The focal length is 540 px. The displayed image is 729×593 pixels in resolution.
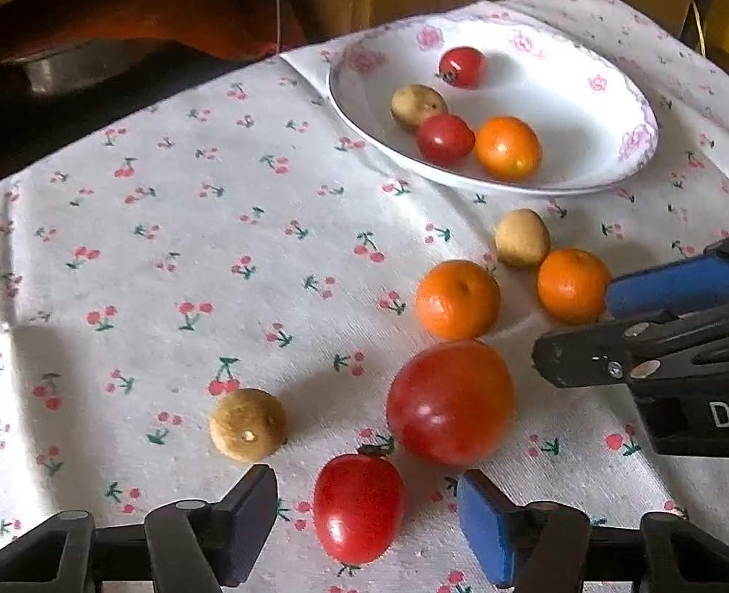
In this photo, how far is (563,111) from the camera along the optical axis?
0.298m

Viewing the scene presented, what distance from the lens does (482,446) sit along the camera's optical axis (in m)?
0.159

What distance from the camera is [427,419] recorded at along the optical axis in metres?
0.157

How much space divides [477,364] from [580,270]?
72 millimetres

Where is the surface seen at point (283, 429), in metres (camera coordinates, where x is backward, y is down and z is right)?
(-0.175, 0.044, -0.027)

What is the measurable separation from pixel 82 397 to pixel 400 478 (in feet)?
0.421

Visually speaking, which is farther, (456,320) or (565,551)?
(456,320)

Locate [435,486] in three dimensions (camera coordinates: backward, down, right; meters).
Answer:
(-0.174, 0.064, 0.024)

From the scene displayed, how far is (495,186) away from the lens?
21.6 centimetres

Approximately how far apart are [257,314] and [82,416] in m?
0.082

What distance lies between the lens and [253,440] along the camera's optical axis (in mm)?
166

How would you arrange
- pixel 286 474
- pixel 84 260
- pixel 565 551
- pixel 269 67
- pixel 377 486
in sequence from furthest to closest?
pixel 269 67, pixel 84 260, pixel 286 474, pixel 377 486, pixel 565 551

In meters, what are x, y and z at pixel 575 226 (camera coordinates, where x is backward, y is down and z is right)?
(-0.249, -0.036, 0.102)

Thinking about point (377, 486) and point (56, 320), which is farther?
point (56, 320)

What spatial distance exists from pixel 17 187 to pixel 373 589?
0.290 m

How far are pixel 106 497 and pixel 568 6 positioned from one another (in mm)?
494

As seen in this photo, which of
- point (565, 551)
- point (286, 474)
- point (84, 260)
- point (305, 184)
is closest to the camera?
point (565, 551)

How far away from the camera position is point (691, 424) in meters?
0.094

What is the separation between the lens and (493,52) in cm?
32.2

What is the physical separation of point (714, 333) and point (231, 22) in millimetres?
441

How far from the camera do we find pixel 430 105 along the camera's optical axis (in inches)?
10.26

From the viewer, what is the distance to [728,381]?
0.084 m

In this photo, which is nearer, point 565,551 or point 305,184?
point 565,551
